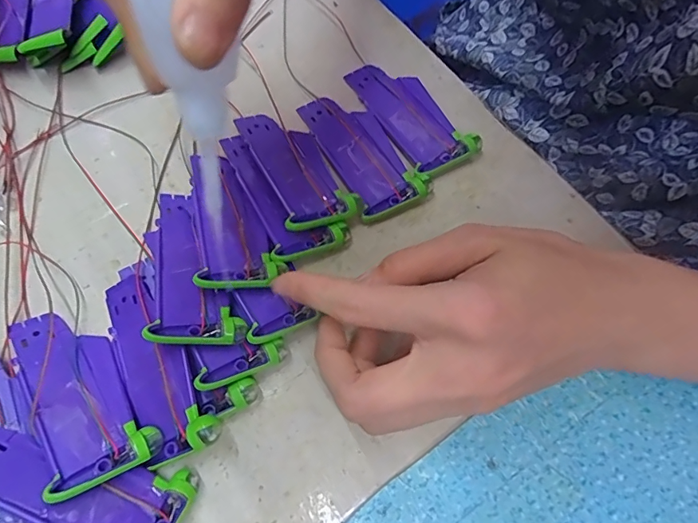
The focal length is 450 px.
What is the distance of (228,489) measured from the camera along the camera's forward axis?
191mm

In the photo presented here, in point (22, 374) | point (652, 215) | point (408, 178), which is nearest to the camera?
point (22, 374)

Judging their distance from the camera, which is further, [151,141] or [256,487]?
[151,141]

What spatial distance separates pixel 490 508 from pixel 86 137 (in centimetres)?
28.6

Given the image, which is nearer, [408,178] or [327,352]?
[327,352]

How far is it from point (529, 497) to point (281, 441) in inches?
4.30

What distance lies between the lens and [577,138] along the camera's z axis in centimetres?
37.3

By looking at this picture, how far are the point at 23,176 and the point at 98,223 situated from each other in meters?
0.054

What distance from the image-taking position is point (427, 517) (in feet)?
0.636

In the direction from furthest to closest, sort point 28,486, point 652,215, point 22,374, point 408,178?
point 652,215, point 408,178, point 22,374, point 28,486

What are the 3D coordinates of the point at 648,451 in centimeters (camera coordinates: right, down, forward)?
(13.0, 8.4, 21.1)

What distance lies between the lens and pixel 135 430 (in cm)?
18.3

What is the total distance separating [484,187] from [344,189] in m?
0.083

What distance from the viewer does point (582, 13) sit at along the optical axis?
0.330 metres

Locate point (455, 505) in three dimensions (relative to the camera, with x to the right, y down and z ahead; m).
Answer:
(0.044, 0.104, 0.197)

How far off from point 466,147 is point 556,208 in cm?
6.0

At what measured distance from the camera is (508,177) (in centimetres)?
27.0

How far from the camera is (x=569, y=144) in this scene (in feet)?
1.239

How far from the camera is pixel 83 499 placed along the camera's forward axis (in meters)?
0.165

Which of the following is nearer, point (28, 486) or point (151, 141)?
point (28, 486)

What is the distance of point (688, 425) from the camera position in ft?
0.710

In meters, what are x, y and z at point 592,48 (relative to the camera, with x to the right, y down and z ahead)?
(0.173, -0.153, 0.341)

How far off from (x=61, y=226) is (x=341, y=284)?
0.162 metres
